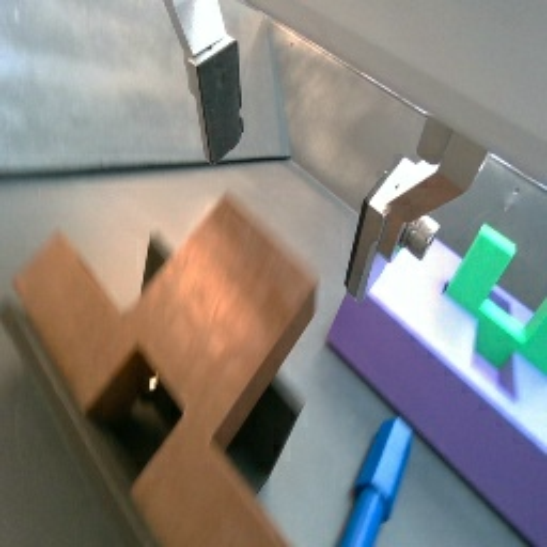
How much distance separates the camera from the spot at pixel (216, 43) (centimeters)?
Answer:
14.2 centimeters.
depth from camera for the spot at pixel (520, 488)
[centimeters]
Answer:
22.6 centimeters.
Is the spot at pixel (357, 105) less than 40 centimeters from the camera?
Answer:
No.
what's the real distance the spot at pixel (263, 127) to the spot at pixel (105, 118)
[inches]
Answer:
10.9 inches.
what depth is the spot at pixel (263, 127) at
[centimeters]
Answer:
55.0 centimeters.
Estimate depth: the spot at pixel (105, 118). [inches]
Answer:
13.1 inches.
